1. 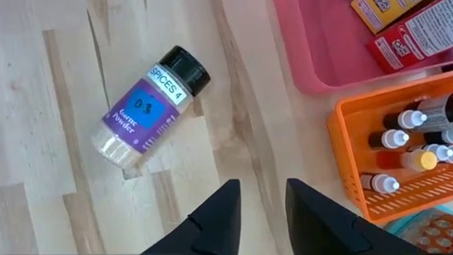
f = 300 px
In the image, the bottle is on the left.
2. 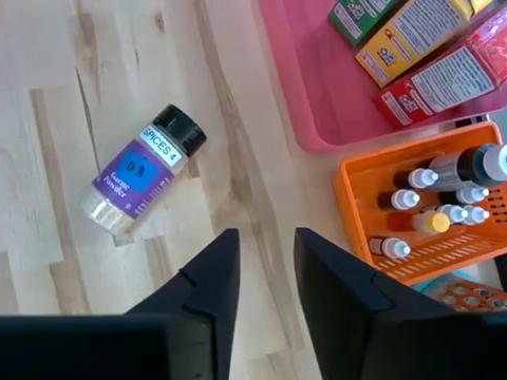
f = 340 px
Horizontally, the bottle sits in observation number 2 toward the left.
